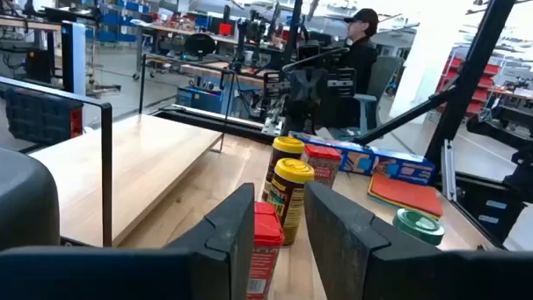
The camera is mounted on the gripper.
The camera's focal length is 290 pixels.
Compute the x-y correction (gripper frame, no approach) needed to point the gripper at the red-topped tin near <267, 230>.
Right 0.3 centimeters / down 11.2 centimeters.
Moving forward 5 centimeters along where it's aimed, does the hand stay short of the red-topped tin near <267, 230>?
Yes.
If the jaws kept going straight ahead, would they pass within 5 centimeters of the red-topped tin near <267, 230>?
No.
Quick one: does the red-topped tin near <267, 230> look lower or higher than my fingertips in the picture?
Lower.
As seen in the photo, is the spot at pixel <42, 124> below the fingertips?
No.
